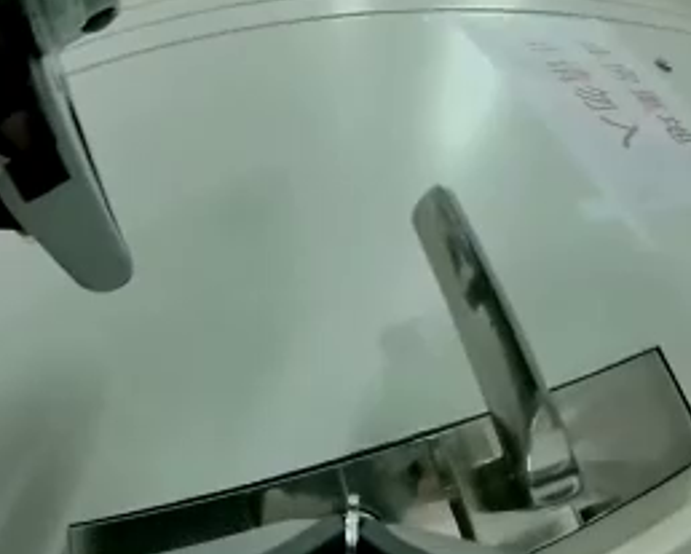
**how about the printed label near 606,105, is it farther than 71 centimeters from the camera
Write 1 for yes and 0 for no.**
0

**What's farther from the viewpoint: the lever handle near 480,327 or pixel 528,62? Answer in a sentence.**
Comparing how far the lever handle near 480,327 and pixel 528,62 are from the camera, the farther is pixel 528,62.

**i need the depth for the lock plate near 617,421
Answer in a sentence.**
Along the camera's viewing axis, the lock plate near 617,421 is 17.7 centimeters out.

